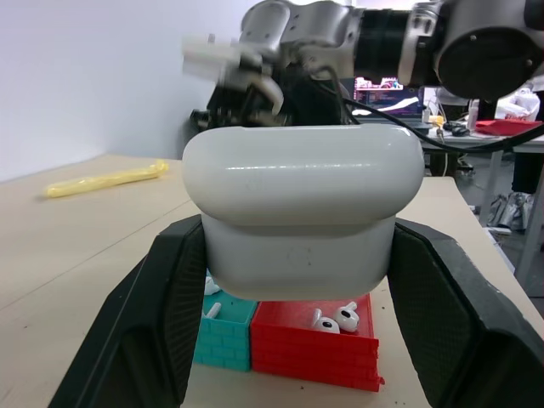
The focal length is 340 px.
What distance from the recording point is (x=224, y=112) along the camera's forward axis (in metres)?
0.27

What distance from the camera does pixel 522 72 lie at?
0.796ft

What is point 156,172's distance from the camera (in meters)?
0.71

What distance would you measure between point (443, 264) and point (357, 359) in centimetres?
15.3

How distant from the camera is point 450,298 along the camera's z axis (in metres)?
0.06

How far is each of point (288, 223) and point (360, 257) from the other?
0.069 feet

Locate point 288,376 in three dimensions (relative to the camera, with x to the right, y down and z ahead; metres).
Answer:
(0.011, 0.113, 0.218)

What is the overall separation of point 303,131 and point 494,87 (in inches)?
9.96

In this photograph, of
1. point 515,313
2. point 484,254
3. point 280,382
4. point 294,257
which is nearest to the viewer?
point 515,313

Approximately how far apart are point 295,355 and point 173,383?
6.19 inches

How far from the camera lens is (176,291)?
67 mm

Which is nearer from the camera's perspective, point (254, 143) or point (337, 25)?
point (254, 143)

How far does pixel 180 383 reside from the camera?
0.227ft

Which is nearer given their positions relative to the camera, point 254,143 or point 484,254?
point 254,143

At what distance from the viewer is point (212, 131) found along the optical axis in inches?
3.22

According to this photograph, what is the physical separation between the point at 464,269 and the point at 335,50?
25.4 centimetres

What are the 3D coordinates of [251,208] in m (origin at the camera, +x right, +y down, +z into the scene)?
(-0.004, 0.001, 0.076)

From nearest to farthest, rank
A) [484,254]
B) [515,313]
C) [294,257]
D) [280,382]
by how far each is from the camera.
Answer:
[515,313] < [294,257] < [280,382] < [484,254]

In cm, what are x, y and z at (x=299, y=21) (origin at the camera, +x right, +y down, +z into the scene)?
(2.4, -15.5, 28.0)

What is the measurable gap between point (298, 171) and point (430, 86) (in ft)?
0.88

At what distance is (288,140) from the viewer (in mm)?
76

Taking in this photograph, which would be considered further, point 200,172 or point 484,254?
point 484,254

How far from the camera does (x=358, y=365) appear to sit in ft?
0.65
